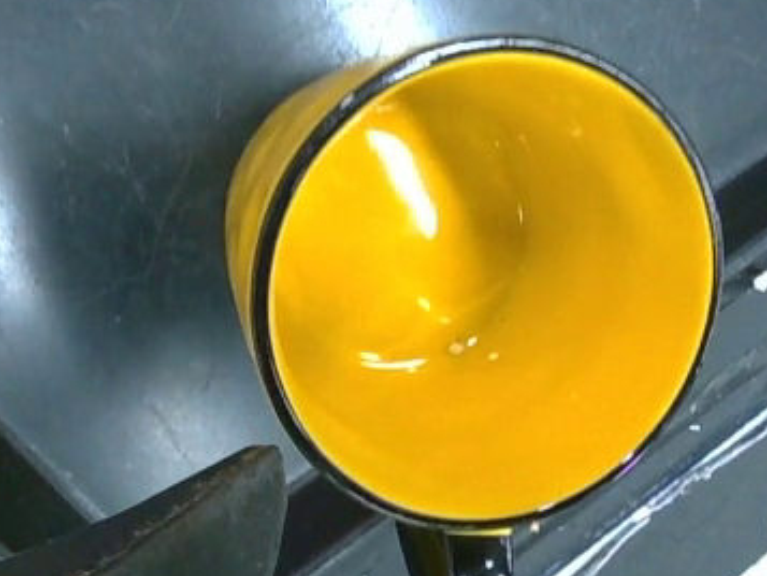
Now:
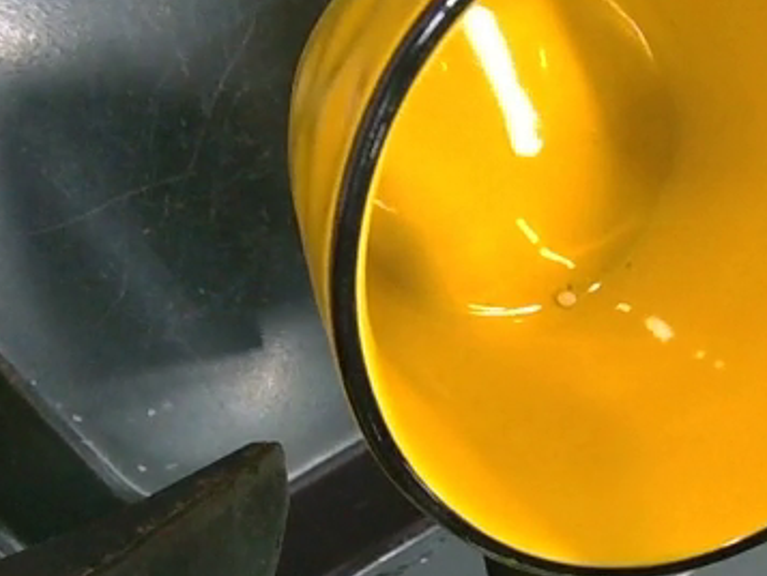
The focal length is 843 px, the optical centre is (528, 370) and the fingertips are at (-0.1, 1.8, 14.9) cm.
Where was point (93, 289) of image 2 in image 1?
[78, 369]
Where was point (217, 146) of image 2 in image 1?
[168, 252]
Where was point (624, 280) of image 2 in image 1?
[491, 325]
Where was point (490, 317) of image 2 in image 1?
[393, 364]
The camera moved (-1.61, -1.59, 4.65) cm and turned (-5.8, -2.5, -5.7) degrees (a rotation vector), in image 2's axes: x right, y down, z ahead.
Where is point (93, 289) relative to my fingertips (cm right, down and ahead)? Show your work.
Same point in image 1: (78, 369)
Lens distortion: small
Corrected for the turn = (78, 369) rotated by (5.8, 2.5, 5.7) degrees = (127, 242)
Shift in y = 242 - 289 = -47 px
Pixels from centre = 242 - 370 = -128 px
Depth = (focal length · move down - pixels from centre · move ahead) / shift = (843 · (-1.59) - (-128) · 4.65) / (-47) = (-1340.37 - (-595.2)) / (-47) = -745.17 / (-47) = 15.9 cm
Right of the camera = (x - centre x) · depth / focal length = (93 - 528) · 15.9 / 843 = -8.2 cm
Down from the camera = (y - centre y) · depth / focal length = (289 - 370) · 15.9 / 843 = -1.5 cm
Offset = (right, down, depth) - fingertips = (-8.2, -1.5, 15.9) - (-0.1, 1.8, 14.9) = (-8.1, -3.3, 1.0) cm
Between the fingers? no
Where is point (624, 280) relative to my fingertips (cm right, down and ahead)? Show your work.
Same point in image 1: (491, 325)
Lens distortion: small
Corrected for the turn = (491, 325) rotated by (5.8, 2.5, 5.7) degrees = (537, 237)
Shift in x = 537 - 624 = -87 px
Pixels from centre = 537 - 528 = 9 px
Depth = (focal length · move right - pixels from centre · move ahead) / shift = (843 · (-1.61) - 9 · 4.65) / (-87) = (-1357.23 - 41.85) / (-87) = -1399.08 / (-87) = 16.1 cm
Right of the camera = (x - centre x) · depth / focal length = (624 - 528) · 16.1 / 843 = 1.8 cm
Down from the camera = (y - centre y) · depth / focal length = (280 - 370) · 16.1 / 843 = -1.7 cm
Offset = (right, down, depth) - fingertips = (1.8, -1.7, 16.1) - (-0.1, 1.8, 14.9) = (1.9, -3.5, 1.2) cm
Between the fingers? no
